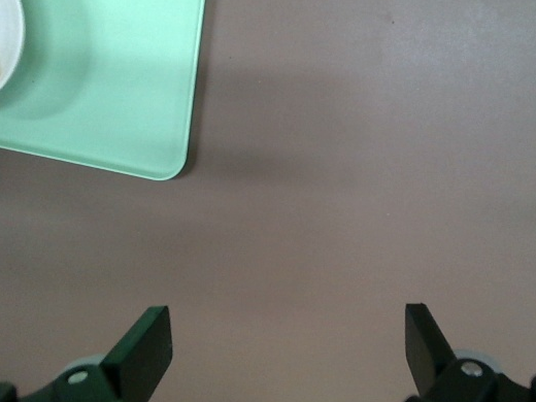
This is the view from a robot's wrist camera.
Tell me the horizontal and vertical moves to align the end effector with the tray @ (98, 94).
left: 0.235 m, up: 0.107 m
How much further along its pointing direction must the tool tip go to reach the level of the tray @ (98, 94)?
0.309 m
